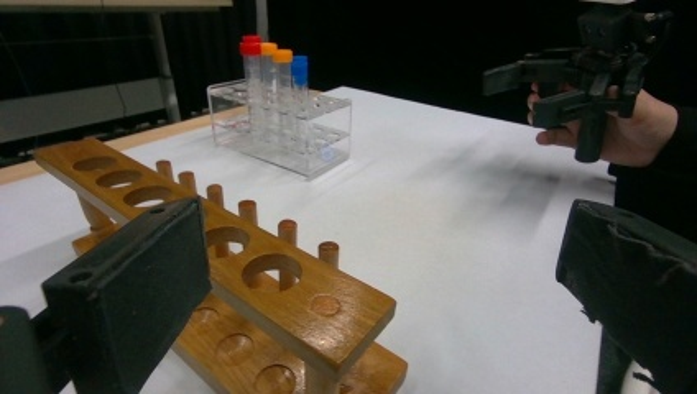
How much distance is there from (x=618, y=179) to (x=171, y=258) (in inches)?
19.14

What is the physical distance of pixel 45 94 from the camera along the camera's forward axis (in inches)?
55.90

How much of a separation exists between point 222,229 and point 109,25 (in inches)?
80.18

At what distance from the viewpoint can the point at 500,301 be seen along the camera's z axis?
0.803 feet

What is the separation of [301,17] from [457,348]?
4.696 feet

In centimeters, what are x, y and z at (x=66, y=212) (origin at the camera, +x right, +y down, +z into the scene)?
(-25.0, 1.3, 31.3)

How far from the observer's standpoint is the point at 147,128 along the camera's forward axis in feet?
7.078

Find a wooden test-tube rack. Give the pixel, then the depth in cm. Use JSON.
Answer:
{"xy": [245, 271], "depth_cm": 14.0}

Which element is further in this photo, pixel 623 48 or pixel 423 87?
pixel 423 87

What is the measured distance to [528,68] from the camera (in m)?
0.369

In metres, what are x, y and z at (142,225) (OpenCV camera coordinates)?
(-0.040, 0.005, 0.069)

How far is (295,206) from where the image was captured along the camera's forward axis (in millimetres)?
341

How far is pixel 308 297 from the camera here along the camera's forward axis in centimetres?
12.7

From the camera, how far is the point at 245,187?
14.42 inches

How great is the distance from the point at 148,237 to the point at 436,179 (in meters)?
0.363

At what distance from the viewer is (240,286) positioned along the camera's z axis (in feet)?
0.424

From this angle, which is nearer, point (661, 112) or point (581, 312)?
point (581, 312)

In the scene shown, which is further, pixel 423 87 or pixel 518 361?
pixel 423 87

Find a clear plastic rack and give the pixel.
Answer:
(288,130)
